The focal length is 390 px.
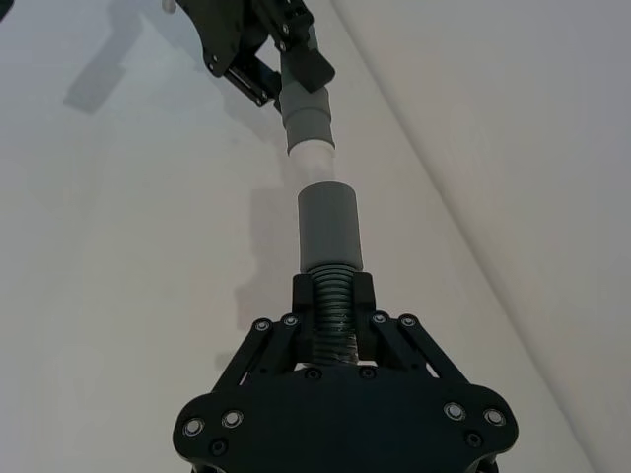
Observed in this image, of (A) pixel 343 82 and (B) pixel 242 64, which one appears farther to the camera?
(A) pixel 343 82

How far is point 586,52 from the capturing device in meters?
0.28

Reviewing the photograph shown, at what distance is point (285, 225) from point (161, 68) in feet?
0.68

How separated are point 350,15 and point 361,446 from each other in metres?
0.51

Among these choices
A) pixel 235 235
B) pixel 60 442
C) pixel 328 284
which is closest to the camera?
pixel 328 284

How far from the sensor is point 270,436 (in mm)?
103

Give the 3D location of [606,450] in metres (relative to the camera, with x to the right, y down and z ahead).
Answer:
(0.261, 0.194, 0.347)

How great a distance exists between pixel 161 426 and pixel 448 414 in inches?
8.91

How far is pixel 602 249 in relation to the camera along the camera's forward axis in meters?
0.31

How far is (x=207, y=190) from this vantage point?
1.130ft

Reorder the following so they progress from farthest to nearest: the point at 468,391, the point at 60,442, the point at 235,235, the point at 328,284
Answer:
the point at 235,235
the point at 60,442
the point at 328,284
the point at 468,391

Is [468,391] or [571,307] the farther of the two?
[571,307]

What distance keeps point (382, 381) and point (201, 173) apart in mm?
280

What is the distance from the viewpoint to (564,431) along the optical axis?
0.35 metres

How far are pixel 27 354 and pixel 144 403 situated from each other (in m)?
0.09

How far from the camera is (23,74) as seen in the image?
347 millimetres

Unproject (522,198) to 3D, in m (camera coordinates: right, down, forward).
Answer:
(0.192, -0.035, 0.362)

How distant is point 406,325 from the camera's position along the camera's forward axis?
0.499 ft

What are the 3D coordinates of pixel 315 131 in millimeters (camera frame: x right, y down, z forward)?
(-1, -59, 218)

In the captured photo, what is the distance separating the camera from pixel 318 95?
0.781 feet

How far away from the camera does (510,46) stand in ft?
1.08

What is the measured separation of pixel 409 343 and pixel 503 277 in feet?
0.96
